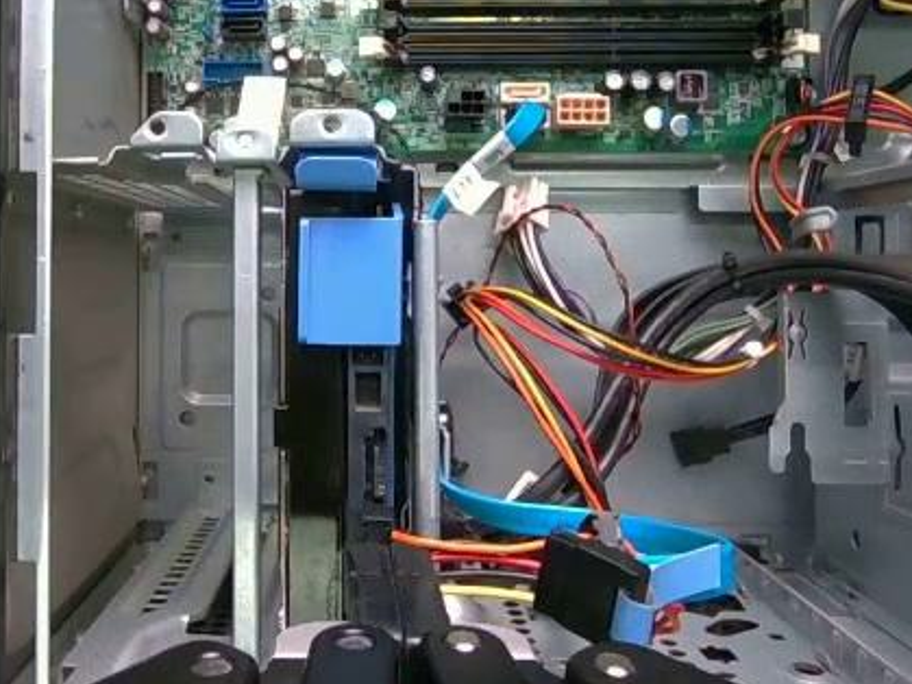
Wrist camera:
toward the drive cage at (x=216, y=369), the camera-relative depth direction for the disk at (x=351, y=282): farther
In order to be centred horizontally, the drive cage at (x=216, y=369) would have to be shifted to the right.
